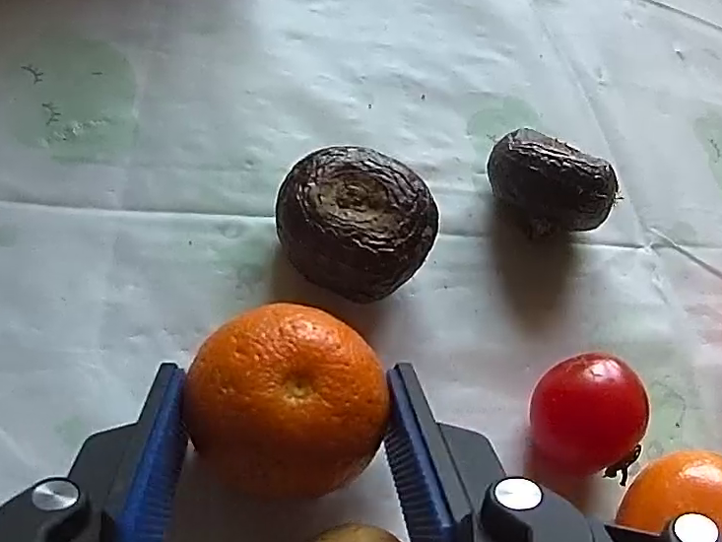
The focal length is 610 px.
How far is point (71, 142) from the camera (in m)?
0.17
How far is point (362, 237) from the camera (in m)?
0.14
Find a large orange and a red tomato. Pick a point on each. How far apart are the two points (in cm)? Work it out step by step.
Large orange: at (285, 391), depth ≈ 10.2 cm
Red tomato: at (591, 400), depth ≈ 11.8 cm
Difference across the image ≈ 6.8 cm
Depth difference = 11.8 - 10.2 = 1.6 cm
Distance = √(difference across the image² + depth difference²) = √(6.8² + 1.6²) = 7.0 cm
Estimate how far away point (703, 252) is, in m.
0.18
